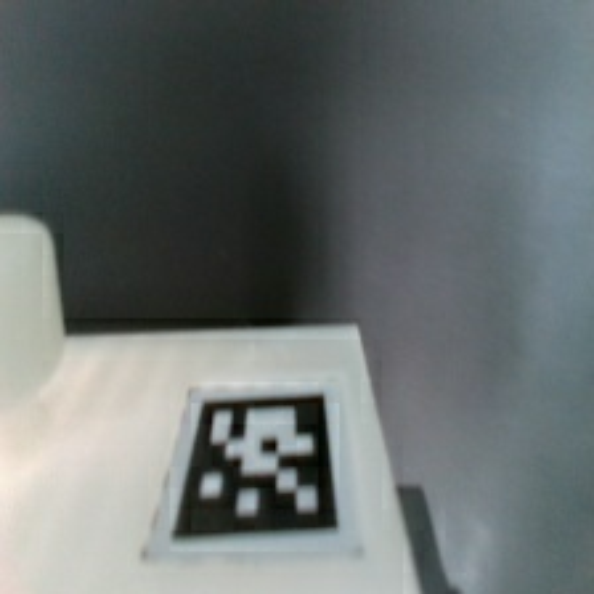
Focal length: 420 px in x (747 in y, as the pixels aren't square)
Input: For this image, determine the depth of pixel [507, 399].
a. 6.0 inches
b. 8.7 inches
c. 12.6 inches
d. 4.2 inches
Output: d
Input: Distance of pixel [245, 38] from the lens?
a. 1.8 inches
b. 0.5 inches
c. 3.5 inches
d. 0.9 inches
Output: c
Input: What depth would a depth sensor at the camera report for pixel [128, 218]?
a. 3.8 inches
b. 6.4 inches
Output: a
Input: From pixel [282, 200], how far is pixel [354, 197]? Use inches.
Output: 0.6 inches.
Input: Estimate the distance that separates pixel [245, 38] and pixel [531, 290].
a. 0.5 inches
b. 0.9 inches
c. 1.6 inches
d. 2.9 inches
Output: d
